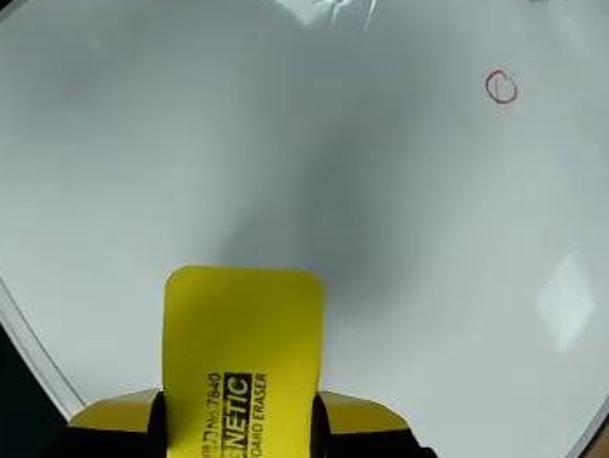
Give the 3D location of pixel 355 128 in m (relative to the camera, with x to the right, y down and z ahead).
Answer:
(0.030, -0.057, 0.207)

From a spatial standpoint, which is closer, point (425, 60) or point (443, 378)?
point (443, 378)

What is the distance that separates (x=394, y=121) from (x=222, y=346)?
0.169 metres

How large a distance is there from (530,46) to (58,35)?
36.9 cm

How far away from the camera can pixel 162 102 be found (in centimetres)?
19.5

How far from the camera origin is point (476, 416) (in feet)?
0.633

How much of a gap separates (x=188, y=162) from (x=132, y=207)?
0.040 meters

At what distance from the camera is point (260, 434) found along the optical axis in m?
0.091

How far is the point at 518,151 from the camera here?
0.727 ft

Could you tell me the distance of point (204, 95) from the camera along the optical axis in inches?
7.81

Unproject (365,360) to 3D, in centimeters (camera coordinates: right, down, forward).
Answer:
(3.5, 7.0, 18.9)

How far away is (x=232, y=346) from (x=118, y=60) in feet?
0.646

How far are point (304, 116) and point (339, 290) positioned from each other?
9.8 cm

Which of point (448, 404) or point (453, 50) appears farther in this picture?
point (453, 50)

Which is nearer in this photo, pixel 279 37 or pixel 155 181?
pixel 155 181

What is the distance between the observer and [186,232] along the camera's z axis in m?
0.186

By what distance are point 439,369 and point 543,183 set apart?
0.146m

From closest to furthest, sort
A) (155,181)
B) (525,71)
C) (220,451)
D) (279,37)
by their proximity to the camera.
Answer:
1. (220,451)
2. (155,181)
3. (279,37)
4. (525,71)

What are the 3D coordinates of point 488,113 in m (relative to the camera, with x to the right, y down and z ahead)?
(0.129, -0.078, 0.222)

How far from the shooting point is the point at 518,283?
0.682 ft

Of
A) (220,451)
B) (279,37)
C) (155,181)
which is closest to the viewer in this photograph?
(220,451)

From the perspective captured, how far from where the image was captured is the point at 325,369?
0.609 ft

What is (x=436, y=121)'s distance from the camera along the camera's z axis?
0.706ft
